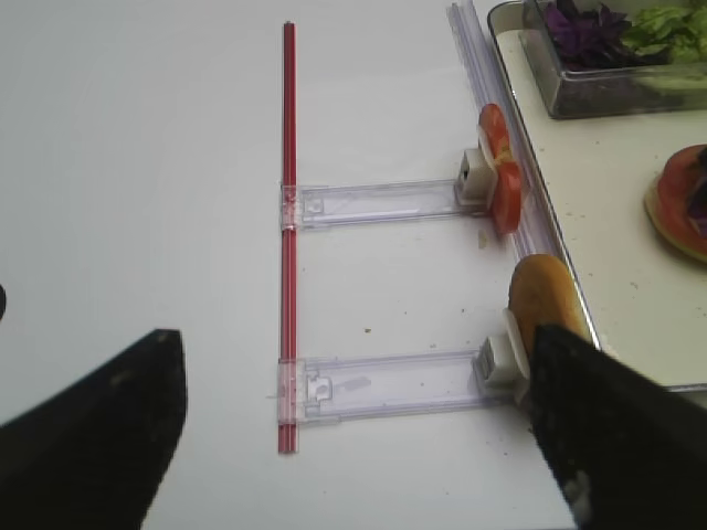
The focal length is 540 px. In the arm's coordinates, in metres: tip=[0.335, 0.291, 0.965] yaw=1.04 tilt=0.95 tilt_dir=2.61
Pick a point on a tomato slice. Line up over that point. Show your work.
Tomato slice: at (681, 173)
Where the gripper would land: (353, 502)
Gap right in the image ~ 0.228 m
Gap up in the image ~ 0.201 m
Image right, in the arm's axes = (cos(yaw), sin(yaw)) = (cos(1.04), sin(1.04)) = (0.506, 0.862)
Image up, in the arm's axes = (-sin(yaw), cos(yaw)) = (-0.862, 0.506)
Move = gap right * image right + gap up * image up = 0.228 * (0.506, 0.862) + 0.201 * (-0.862, 0.506) = (-0.058, 0.298) m
Target = tip + move = (0.335, 0.291) + (-0.058, 0.298) = (0.277, 0.589) m
Length of the move = sqrt((-0.058)**2 + 0.298**2) = 0.304 m
Lined up to begin with (within 0.02 m)? 0.304 >= 0.02, so no
